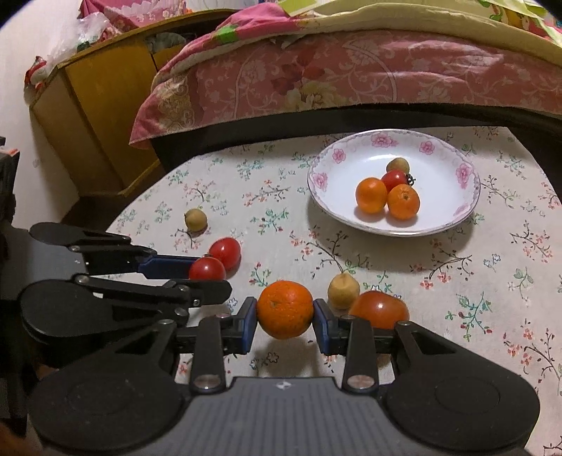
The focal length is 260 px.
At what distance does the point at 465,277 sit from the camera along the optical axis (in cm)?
18.1

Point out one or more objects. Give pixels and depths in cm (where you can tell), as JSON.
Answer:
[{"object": "pink floral quilt", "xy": [352, 81], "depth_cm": 29.7}, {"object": "yellow wooden cabinet", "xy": [102, 115], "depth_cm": 61.2}, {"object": "pale wall", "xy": [21, 105]}]

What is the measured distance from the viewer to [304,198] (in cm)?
29.9

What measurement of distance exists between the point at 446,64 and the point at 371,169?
191mm

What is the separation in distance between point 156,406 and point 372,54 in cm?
39.0

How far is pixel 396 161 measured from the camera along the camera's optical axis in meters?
0.258

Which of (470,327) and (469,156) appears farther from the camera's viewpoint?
(469,156)

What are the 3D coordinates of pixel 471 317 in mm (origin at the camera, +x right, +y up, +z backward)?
(147, -57, -160)

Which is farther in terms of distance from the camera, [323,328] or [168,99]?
[168,99]

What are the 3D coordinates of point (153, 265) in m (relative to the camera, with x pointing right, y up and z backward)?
(-0.094, -0.015, -0.173)

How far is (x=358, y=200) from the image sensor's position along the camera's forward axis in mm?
242

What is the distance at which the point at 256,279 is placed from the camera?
0.239m

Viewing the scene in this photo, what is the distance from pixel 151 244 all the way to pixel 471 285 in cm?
35.7

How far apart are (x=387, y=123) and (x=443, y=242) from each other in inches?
7.92

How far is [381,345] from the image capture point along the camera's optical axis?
0.086 meters

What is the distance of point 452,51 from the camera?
0.216 meters

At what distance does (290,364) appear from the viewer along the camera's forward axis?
0.179m

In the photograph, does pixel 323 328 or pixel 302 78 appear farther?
pixel 302 78
